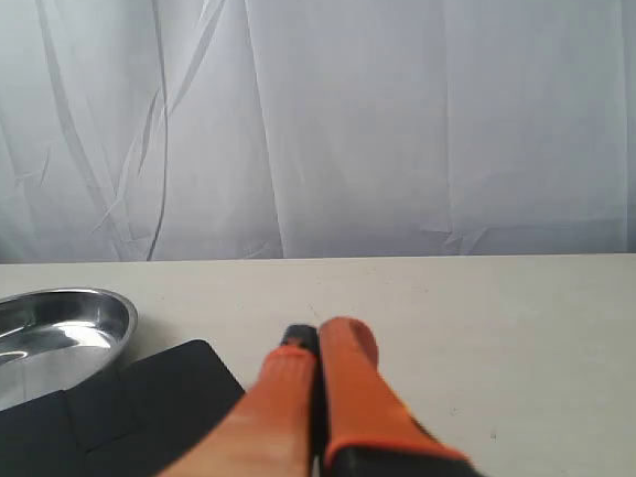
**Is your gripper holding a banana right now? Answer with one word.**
No

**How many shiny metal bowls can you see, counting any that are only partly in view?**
There is one shiny metal bowl.

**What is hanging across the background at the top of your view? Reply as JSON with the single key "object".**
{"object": "white curtain"}

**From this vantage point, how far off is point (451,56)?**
~61.7cm

